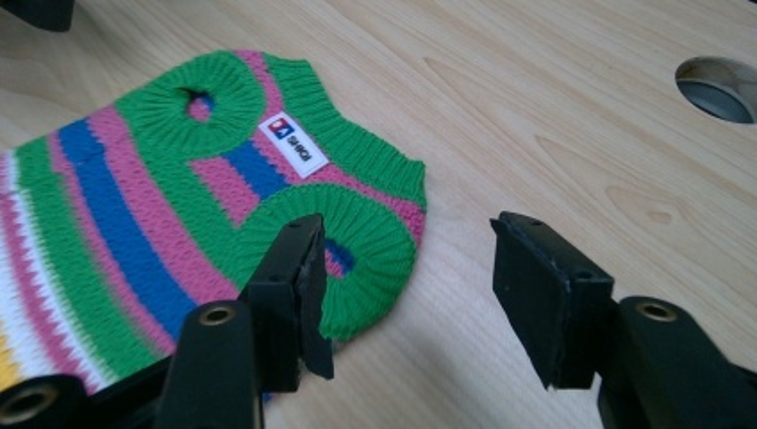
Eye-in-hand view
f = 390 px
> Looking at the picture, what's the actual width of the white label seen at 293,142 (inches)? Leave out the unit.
0.5
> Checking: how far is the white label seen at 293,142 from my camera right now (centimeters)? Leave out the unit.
17.7
